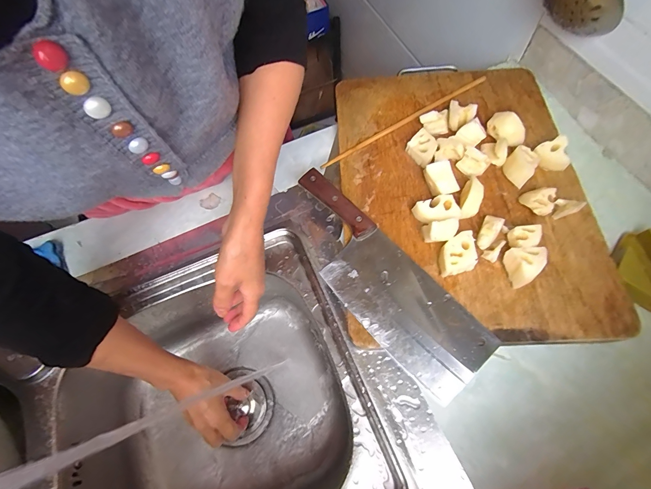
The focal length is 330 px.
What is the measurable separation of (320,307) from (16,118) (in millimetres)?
329

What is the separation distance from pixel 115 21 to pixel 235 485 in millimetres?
559

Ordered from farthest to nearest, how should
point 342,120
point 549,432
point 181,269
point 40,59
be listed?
point 342,120, point 181,269, point 549,432, point 40,59

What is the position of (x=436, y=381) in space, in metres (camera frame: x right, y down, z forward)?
(0.114, 0.141, 0.336)

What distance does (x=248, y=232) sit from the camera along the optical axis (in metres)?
0.346

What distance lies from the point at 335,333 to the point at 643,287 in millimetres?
353

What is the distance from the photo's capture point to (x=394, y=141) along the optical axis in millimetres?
472

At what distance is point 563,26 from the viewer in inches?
17.86

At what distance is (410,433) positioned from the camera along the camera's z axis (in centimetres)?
34.3

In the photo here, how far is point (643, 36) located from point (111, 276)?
28.85 inches

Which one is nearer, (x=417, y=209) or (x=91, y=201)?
(x=91, y=201)

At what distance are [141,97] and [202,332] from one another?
1.420 ft

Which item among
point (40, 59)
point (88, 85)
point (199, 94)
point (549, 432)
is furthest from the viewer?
point (549, 432)

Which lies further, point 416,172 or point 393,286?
point 416,172

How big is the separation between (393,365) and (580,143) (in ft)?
1.471

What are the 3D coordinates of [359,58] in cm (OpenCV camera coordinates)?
(12.4, -67.2, 118.0)

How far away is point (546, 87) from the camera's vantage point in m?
0.524

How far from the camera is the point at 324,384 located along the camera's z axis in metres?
0.522

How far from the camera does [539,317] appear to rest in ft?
1.165

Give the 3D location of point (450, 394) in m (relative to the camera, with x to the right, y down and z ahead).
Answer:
(0.127, 0.152, 0.330)

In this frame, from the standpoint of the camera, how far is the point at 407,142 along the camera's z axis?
0.456m

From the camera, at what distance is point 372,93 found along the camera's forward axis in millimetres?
513

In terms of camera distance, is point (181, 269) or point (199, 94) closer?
point (199, 94)
